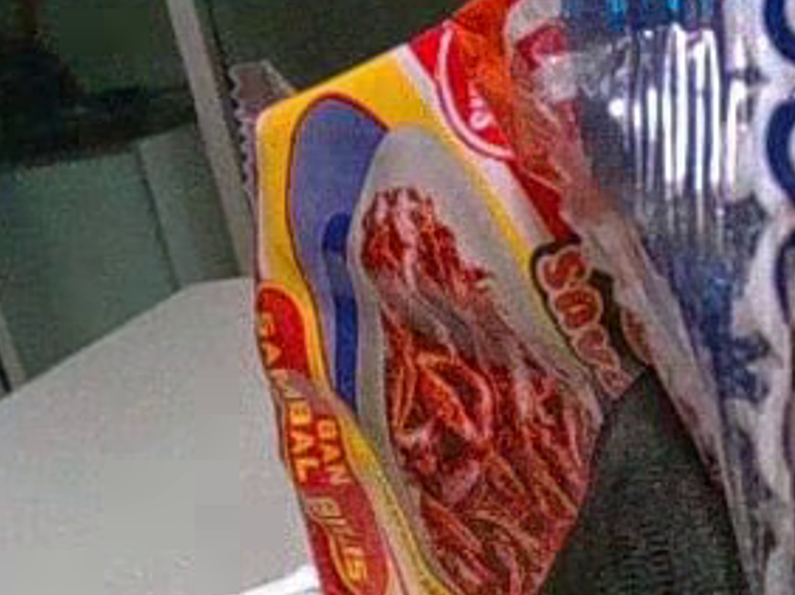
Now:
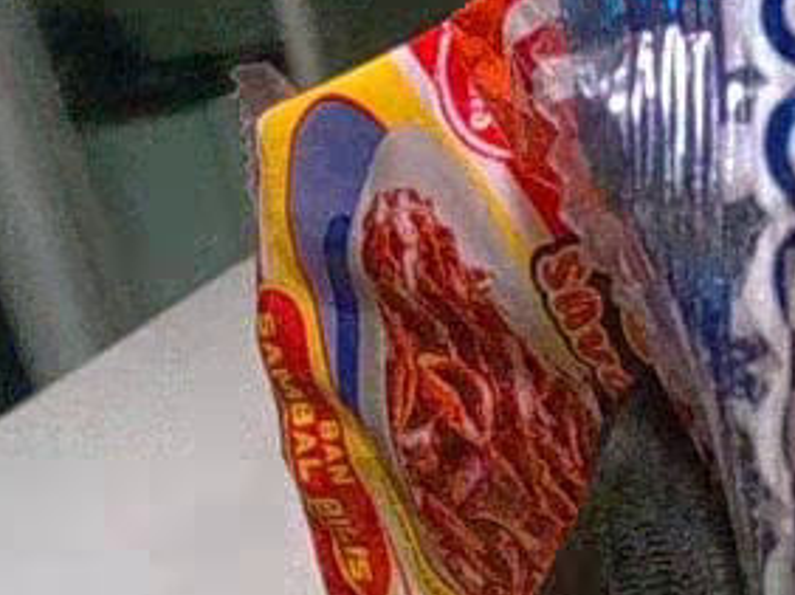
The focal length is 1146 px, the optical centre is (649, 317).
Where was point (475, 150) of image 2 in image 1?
moved
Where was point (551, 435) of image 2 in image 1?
moved
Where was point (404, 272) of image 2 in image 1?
moved
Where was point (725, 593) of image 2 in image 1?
on the gripper
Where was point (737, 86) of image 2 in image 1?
moved
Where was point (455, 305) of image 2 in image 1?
moved
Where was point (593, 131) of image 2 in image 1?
on the gripper
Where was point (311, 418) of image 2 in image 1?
on the gripper
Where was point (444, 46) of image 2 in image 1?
on the gripper
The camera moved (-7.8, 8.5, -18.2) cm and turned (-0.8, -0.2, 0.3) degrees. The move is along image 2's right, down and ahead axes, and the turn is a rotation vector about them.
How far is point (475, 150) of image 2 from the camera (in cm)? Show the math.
In image 1: it moved, so can't triangulate
Depth ≈ 11.1 cm
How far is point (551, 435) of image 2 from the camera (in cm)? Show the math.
In image 1: it moved, so can't triangulate
Depth ≈ 12.1 cm
